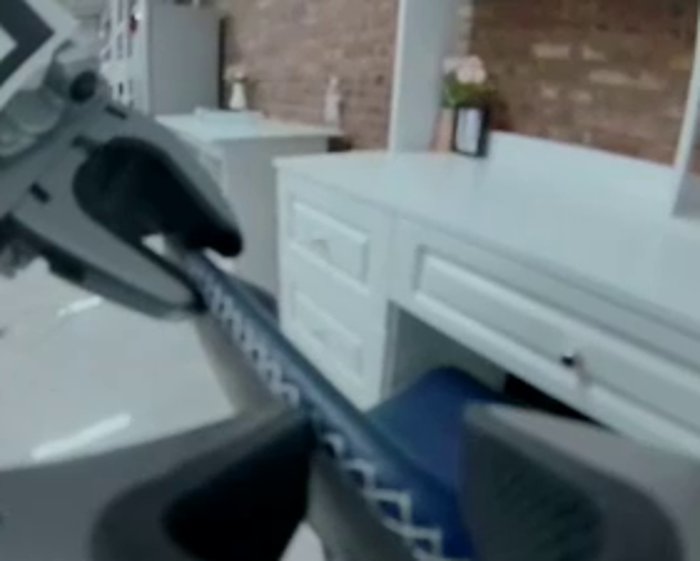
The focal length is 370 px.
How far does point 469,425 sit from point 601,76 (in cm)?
104.5

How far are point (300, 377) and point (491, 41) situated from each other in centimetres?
119.3

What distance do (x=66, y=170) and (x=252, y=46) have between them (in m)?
2.396

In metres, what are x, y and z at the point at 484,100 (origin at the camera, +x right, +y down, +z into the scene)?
(0.391, -0.522, 0.964)

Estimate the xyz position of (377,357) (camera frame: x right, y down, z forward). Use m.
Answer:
(0.050, 0.146, 0.701)

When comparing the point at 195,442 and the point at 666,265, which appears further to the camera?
the point at 666,265

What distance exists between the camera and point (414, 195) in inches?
23.47

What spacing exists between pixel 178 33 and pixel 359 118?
5.656 ft

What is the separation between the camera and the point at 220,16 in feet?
7.431

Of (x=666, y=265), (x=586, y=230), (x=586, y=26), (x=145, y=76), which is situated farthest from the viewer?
(x=145, y=76)

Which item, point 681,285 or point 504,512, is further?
point 681,285

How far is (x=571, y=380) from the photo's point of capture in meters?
0.391

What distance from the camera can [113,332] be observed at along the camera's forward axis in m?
1.375

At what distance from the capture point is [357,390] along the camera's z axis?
2.612 feet

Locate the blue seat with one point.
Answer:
(432, 437)

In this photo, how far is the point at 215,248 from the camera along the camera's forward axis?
223 mm

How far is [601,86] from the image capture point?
2.449ft

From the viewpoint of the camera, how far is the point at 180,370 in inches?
48.83
